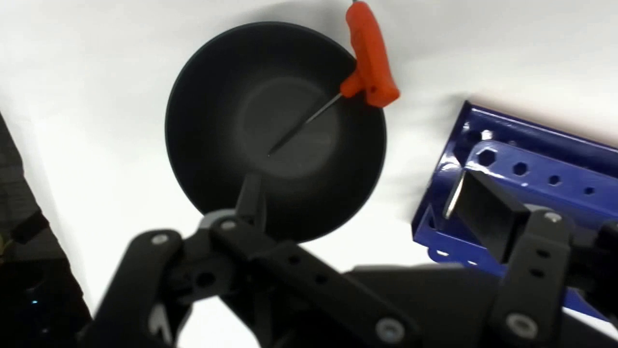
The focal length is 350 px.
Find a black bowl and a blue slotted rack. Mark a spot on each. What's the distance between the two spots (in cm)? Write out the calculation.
Black bowl: at (251, 111), depth ≈ 35.7 cm
Blue slotted rack: at (565, 172), depth ≈ 27.7 cm
Difference across the image ≈ 26.6 cm
Depth difference = 35.7 − 27.7 = 8.0 cm
Distance = √(difference across the image² + depth difference²) = √(26.6² + 8.0²) = 27.8 cm
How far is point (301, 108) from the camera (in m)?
0.34
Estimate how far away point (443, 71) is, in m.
0.31
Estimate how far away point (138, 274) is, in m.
0.09
